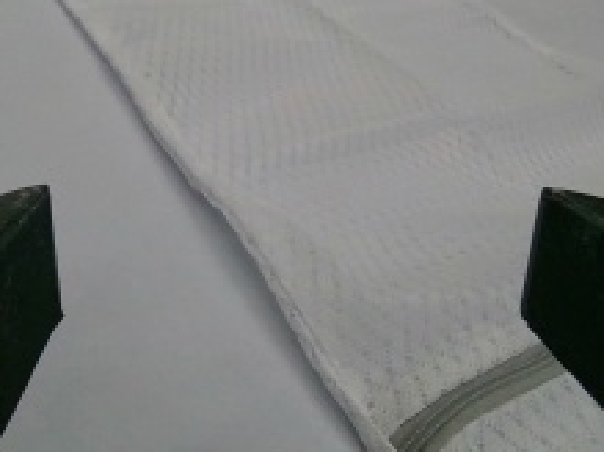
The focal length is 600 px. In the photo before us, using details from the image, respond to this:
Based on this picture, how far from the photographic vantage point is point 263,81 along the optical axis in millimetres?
298

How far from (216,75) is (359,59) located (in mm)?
90

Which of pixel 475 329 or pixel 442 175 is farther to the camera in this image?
pixel 442 175

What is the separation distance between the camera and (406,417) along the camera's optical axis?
181 millimetres

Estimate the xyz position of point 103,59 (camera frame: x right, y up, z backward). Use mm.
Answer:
(-96, 81, -278)

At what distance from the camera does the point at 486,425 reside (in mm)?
187

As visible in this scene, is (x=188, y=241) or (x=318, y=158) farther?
(x=318, y=158)

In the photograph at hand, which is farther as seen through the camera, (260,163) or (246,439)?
(260,163)

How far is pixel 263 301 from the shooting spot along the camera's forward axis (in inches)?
7.84

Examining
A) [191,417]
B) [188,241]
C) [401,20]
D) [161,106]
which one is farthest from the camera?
[401,20]

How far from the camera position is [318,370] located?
184 millimetres

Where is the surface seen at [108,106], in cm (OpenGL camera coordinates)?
(-8.5, 5.3, -25.4)

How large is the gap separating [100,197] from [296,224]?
0.074 metres

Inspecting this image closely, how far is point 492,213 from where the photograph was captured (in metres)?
0.264

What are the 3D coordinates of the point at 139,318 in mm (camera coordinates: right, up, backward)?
(-50, -29, -181)

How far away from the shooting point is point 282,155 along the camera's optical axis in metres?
0.257

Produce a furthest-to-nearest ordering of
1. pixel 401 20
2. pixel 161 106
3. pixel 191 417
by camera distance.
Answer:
pixel 401 20 > pixel 161 106 > pixel 191 417

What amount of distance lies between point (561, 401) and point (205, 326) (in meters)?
0.115

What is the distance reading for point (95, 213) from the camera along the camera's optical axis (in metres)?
0.207

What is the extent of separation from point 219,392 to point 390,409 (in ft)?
0.167

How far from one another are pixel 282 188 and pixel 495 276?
8.7 centimetres

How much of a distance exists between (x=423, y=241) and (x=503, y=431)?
78mm

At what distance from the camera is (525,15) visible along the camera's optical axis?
1.480 ft
